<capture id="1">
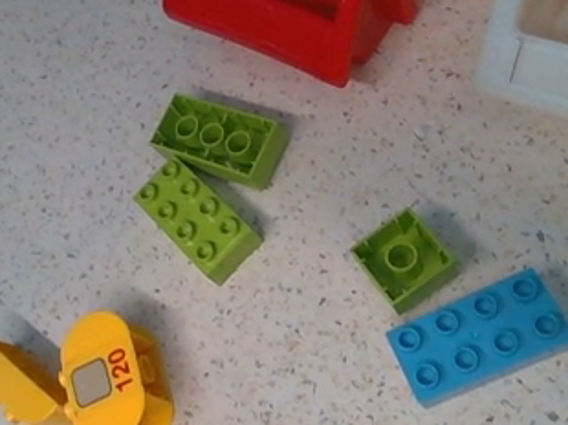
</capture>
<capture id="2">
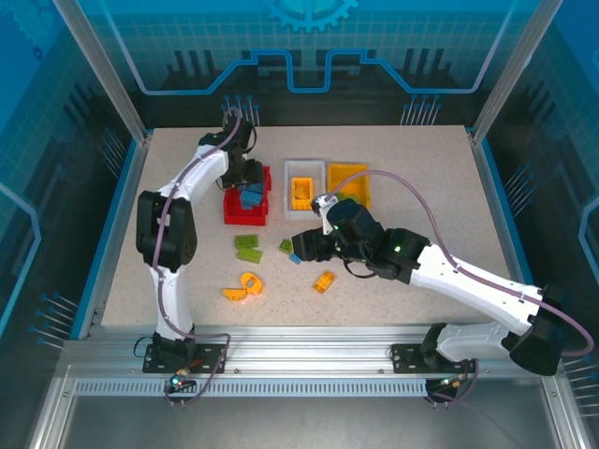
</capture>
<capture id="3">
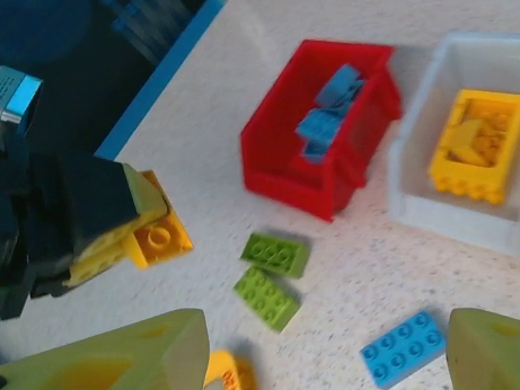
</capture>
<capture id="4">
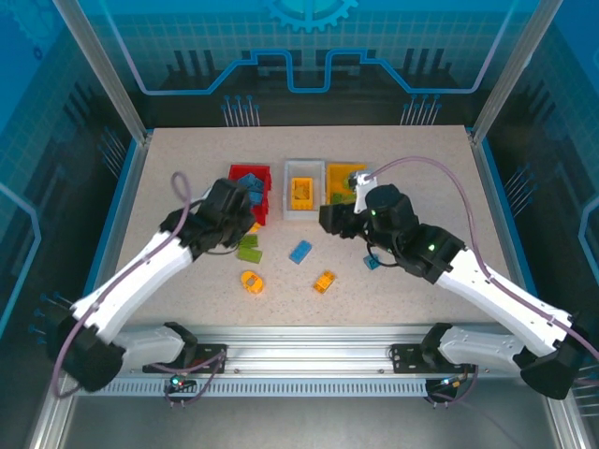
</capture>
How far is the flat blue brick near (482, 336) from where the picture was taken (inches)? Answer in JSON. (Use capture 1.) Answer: {"result_in": 11.1}
